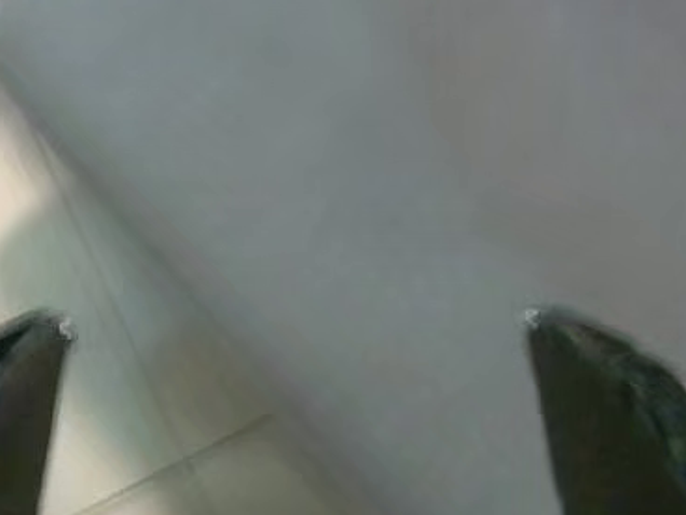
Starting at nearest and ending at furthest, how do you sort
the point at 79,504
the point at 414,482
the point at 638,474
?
1. the point at 638,474
2. the point at 414,482
3. the point at 79,504

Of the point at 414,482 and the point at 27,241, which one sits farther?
the point at 27,241

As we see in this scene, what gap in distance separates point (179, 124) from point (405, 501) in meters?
0.245

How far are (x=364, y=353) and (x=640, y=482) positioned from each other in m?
0.310

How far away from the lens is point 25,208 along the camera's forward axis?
0.779 m

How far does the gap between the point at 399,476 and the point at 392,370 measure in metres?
0.055

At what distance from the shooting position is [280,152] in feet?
1.408

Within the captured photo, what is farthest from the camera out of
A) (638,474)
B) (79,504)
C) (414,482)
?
(79,504)

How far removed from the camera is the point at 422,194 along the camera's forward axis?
1.355ft

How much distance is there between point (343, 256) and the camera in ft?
1.327

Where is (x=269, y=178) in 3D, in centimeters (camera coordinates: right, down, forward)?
(-4.2, -4.4, 42.6)

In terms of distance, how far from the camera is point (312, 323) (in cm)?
40.4

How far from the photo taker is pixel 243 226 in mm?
422

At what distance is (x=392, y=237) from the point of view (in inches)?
15.92

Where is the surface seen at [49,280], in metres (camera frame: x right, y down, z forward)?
(-0.304, 0.024, 0.760)

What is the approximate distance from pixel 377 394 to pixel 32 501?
1.011 feet

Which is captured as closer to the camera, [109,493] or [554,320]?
[554,320]

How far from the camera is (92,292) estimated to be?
766 millimetres

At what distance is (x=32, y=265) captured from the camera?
76.2 centimetres

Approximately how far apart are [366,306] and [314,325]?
0.097ft

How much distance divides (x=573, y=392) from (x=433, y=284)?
294 mm

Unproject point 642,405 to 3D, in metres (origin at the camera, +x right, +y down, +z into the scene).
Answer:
(0.032, 0.016, 0.086)

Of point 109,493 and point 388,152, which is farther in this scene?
point 109,493
